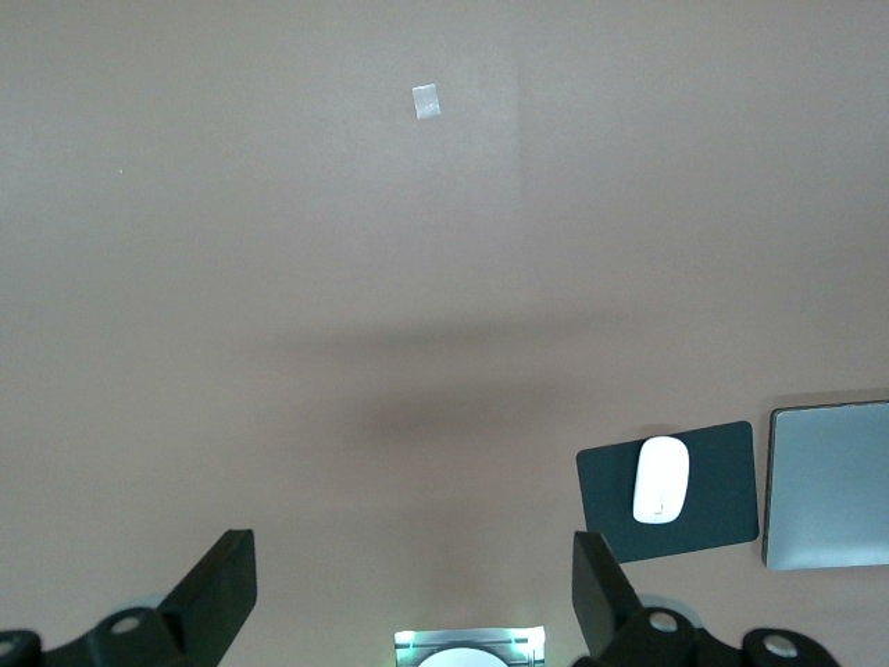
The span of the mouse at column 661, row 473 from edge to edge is six centimetres.
